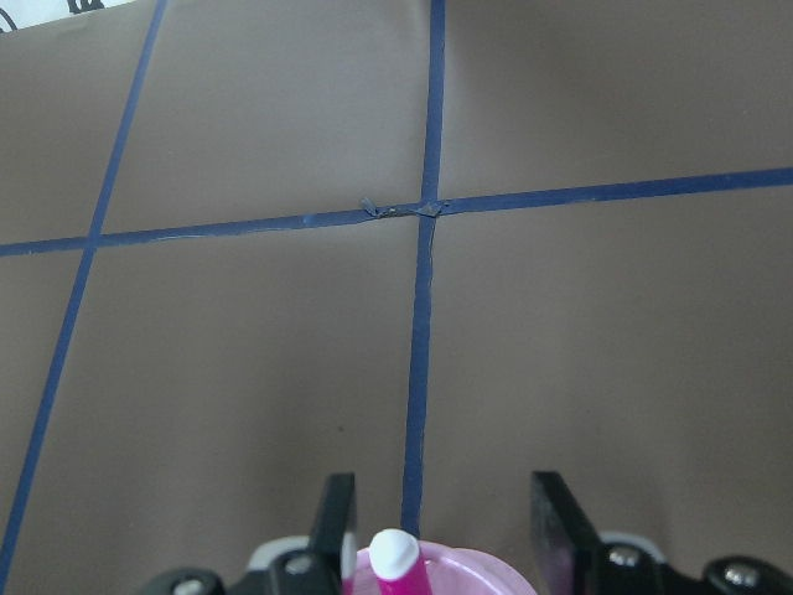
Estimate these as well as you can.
Hand cam up/down from the gripper's centerline for the purple pen located at (394,552): Down
lens-to-purple pen located at (394,552) distance: 18 centimetres
